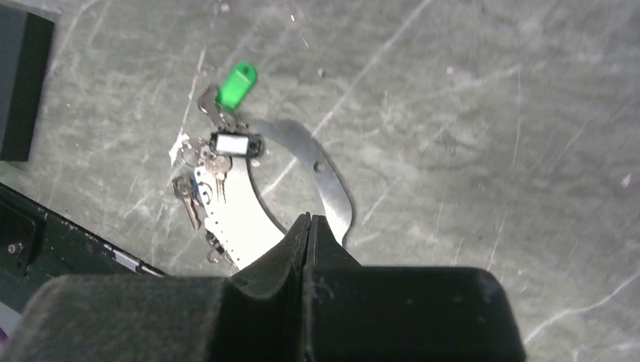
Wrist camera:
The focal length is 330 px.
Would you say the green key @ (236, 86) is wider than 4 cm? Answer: No.
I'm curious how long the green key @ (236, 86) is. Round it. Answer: The length of the green key @ (236, 86) is about 4 cm.
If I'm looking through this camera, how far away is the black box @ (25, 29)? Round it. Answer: The black box @ (25, 29) is at a depth of 33 cm.
